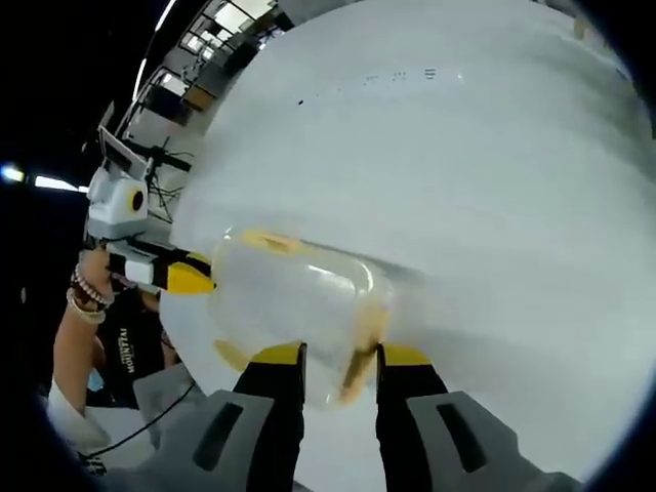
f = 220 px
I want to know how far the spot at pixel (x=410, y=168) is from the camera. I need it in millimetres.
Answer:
About 188 mm.
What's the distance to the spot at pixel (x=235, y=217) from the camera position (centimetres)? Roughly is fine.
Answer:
The camera is 33 cm from the spot at pixel (x=235, y=217).
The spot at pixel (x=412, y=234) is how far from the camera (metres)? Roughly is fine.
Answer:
It's about 0.18 m away.
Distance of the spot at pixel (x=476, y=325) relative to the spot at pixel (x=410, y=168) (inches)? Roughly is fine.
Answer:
I get 6 in.
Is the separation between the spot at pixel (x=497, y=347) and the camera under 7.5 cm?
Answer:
no
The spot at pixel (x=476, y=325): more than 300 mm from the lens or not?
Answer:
no
